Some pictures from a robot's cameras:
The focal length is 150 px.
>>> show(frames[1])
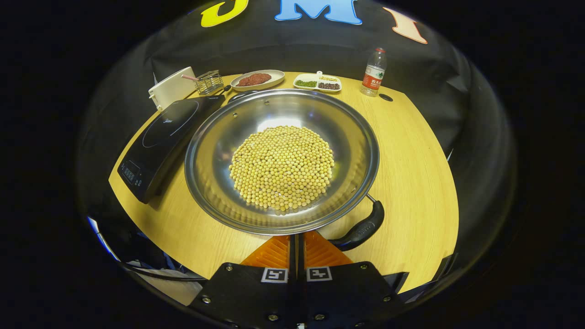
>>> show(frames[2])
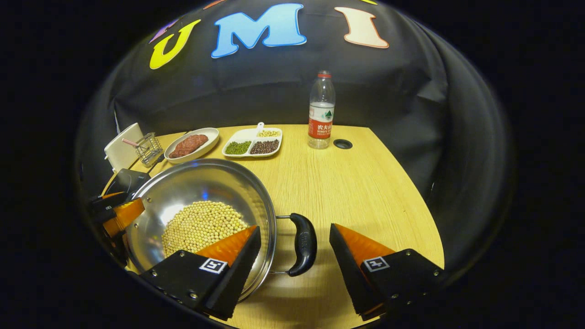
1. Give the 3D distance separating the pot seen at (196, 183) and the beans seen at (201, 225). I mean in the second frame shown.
3.5 inches
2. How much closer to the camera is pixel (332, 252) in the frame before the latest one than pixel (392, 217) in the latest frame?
4.1 inches
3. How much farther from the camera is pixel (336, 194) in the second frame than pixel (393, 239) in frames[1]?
3.8 inches
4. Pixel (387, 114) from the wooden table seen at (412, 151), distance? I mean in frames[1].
6.1 inches
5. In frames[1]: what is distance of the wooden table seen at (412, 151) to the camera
10.0 inches
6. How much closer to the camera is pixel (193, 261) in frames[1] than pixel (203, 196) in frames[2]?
3.1 inches
